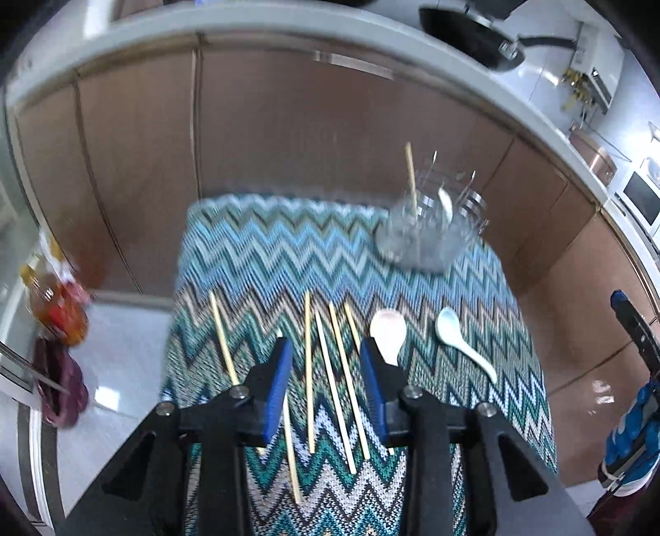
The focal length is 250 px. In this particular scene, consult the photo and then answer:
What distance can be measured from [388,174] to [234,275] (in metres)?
0.314

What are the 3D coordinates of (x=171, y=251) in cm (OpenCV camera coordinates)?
(-36.8, -6.1, 51.9)

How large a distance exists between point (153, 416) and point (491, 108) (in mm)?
541

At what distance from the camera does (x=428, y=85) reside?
0.923 feet

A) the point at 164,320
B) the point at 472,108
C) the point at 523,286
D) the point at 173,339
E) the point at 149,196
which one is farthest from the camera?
the point at 523,286

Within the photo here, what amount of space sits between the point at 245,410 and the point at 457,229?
1.192 feet

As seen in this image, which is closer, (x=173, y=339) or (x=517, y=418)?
(x=173, y=339)

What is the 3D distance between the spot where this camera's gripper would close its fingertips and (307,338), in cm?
16.1

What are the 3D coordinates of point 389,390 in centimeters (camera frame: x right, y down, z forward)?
(2.2, 3.9, 8.0)

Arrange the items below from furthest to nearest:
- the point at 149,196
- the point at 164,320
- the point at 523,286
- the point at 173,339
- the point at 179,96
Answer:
the point at 523,286 → the point at 164,320 → the point at 149,196 → the point at 179,96 → the point at 173,339

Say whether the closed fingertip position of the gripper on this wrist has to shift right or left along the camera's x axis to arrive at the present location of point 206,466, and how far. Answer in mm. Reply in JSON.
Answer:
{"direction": "left", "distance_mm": 30}

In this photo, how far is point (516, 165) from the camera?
394 millimetres

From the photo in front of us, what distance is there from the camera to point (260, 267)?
0.335 meters

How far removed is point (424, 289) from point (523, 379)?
25.0 cm

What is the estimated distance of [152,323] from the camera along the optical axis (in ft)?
2.275

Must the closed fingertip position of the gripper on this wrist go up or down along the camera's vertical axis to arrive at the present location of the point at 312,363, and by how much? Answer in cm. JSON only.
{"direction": "down", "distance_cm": 6.1}

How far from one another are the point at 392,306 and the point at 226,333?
0.221 meters

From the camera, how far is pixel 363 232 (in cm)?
42.9

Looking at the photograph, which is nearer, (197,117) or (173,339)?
(173,339)

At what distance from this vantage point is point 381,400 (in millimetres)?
75

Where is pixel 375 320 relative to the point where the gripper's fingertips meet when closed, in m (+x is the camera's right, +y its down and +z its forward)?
(0.059, 0.017, 0.168)

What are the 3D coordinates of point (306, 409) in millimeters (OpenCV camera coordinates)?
(-22, 138, 238)

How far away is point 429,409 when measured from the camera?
0.067 metres

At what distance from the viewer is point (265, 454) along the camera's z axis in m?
0.198

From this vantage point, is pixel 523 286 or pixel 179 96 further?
pixel 523 286

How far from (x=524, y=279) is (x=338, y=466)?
976 mm

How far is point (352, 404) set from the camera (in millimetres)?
249
